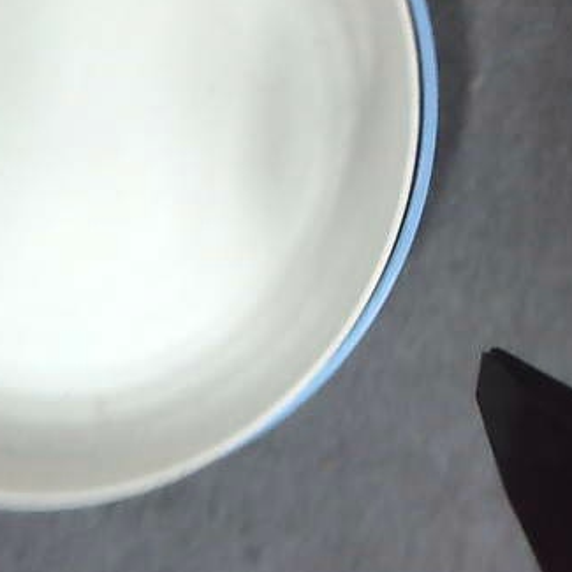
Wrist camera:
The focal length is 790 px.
Query: How far left or right, up or down, and forward or back must the fingertips move to reach the blue plate at [430, 122], in inches?
Result: Seen from the gripper's frame, the fingertips reach the blue plate at [430, 122] by moving 2.4 inches to the right, 0.6 inches up and 3.5 inches forward.
Query: Advance the TCP 10 inches along its approach direction: would it remain short of the white plate at [60, 129]?
Result: No
Query: Which way to the white plate at [60, 129] from the tool tip, left or right?
Result: Compared with the jaws, the white plate at [60, 129] is off to the left.
